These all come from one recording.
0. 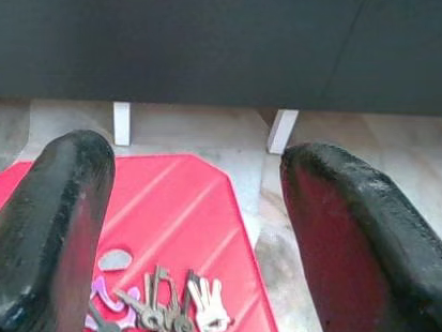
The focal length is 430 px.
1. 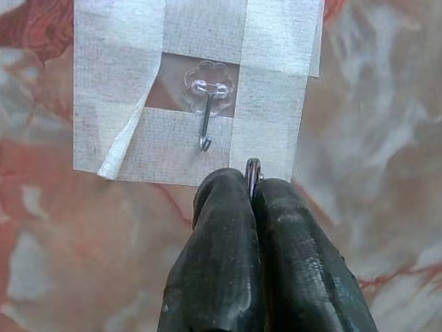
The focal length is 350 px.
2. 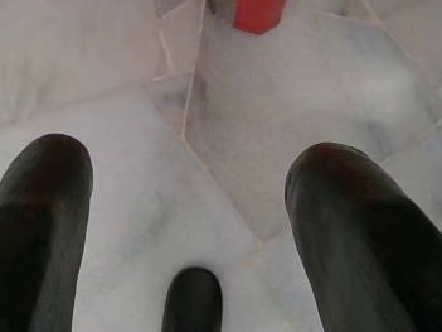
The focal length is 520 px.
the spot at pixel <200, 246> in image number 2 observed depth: 25.4 inches.
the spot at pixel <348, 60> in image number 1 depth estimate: 6.3 inches.
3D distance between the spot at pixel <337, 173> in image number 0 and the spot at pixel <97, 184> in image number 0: 1.7 inches.
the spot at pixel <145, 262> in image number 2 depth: 24.9 inches.
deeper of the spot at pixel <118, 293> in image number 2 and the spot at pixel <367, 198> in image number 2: The spot at pixel <118, 293> in image number 2.
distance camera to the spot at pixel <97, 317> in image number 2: 24.4 inches.
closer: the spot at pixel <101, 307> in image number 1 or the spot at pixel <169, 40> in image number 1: The spot at pixel <169, 40> in image number 1.
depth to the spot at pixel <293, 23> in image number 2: 27.3 inches.
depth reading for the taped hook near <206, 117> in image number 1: 5.9 inches.
